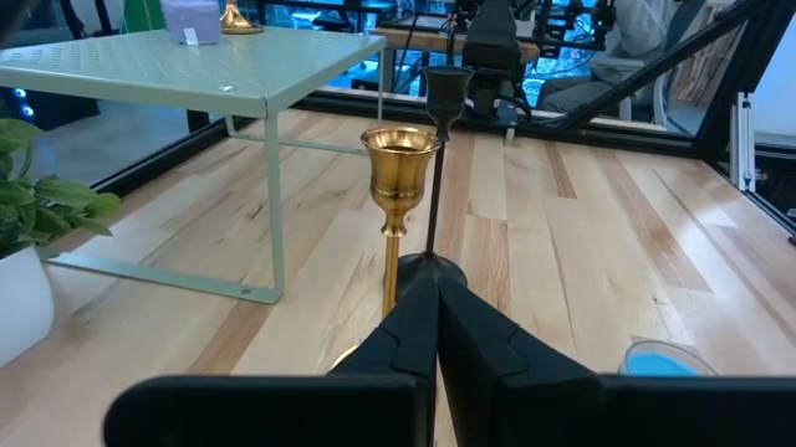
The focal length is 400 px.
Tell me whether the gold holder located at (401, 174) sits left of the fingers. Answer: Yep
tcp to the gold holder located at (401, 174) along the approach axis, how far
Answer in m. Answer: In the pointing direction, the distance still to close between the jaws and the gold holder located at (401, 174) is 0.066 metres.
